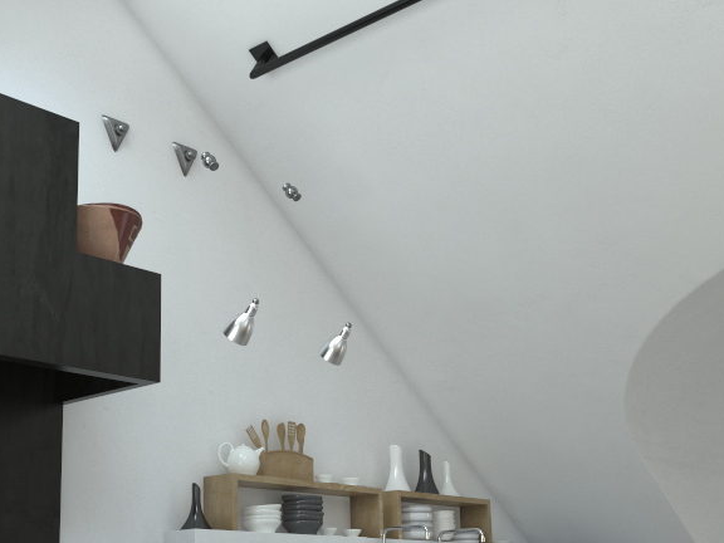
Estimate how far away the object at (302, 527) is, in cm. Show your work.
Endpoints: (282, 526), (321, 526)
True size ~ 19.6 cm
Size in the image = 321 - 282 = 39 px
Focal length ~ 1110 px
Depth = focal length * true size / size in the image = 1110 * 19.6 / 39 = 557.8 cm
